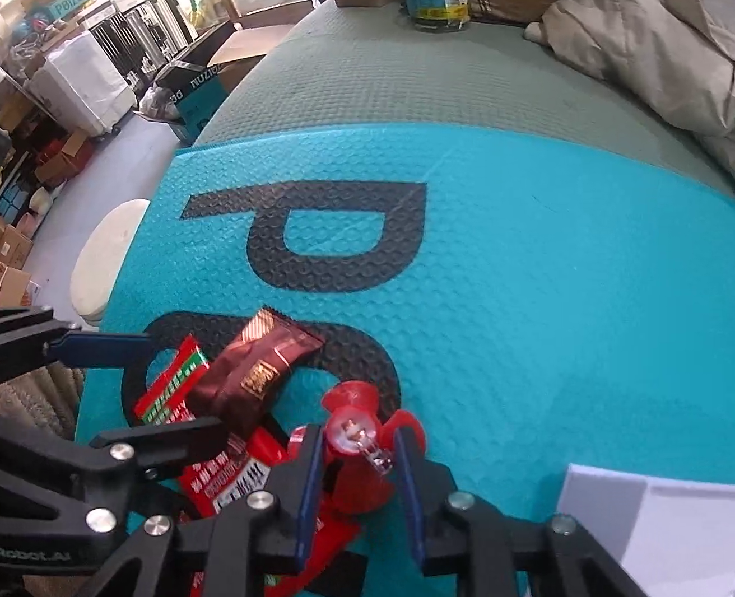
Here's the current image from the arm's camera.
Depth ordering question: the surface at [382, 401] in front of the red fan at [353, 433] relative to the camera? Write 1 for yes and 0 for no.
0
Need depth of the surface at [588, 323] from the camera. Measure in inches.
5.6 inches
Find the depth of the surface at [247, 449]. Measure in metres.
0.132 metres
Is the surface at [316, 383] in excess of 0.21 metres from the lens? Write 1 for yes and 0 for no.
0
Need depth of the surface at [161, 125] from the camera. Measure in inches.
45.5 inches
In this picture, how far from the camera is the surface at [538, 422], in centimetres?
12.6 centimetres
